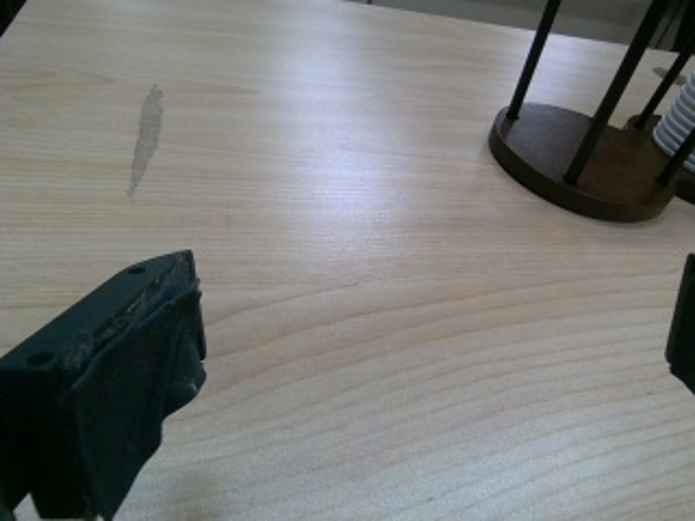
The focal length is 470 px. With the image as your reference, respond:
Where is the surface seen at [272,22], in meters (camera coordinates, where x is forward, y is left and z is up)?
(0.347, 0.054, 0.173)

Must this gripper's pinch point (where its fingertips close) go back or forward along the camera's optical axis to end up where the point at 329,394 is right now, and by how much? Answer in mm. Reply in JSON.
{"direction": "forward", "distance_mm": 26}

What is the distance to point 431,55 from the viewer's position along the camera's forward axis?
0.360 metres

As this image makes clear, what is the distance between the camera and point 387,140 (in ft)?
0.828

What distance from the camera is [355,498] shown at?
118mm

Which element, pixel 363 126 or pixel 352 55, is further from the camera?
pixel 352 55

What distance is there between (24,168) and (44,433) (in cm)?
16.6

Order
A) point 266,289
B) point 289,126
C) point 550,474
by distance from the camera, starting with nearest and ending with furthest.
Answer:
point 550,474 < point 266,289 < point 289,126

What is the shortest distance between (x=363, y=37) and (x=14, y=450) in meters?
0.364

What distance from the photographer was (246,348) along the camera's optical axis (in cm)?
14.5

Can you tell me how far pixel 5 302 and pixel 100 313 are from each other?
10.3cm

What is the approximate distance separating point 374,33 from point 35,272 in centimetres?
31.1

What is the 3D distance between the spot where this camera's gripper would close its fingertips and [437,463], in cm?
5.0

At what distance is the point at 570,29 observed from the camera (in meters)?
1.617

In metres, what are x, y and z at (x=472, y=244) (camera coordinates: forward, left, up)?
(0.199, -0.054, 0.007)

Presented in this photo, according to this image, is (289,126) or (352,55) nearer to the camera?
(289,126)

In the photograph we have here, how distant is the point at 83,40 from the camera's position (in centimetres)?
27.4

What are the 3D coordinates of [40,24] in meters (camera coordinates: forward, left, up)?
(0.279, 0.172, 0.133)

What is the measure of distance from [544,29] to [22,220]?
249 mm

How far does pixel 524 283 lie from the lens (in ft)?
0.611

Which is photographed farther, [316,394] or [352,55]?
[352,55]

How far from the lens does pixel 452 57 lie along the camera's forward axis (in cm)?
36.7

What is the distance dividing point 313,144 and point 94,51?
0.137 m

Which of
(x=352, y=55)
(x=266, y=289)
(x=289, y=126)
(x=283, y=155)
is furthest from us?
(x=352, y=55)

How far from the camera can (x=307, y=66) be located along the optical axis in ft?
0.996

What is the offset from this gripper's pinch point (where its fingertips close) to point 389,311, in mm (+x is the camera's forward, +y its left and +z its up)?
(52, 4, -10)

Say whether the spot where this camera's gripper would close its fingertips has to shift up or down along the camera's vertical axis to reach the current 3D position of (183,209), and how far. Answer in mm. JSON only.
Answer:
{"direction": "up", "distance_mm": 27}
